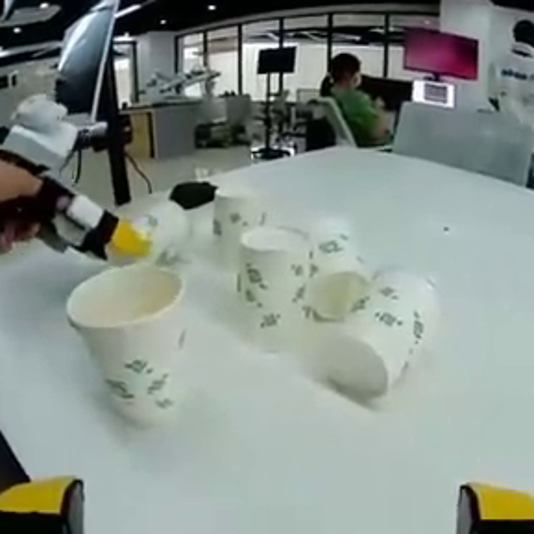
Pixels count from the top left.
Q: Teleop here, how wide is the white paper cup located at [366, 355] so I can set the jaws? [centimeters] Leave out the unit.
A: 5.4
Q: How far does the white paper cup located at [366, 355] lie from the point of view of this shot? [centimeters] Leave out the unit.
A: 24.5
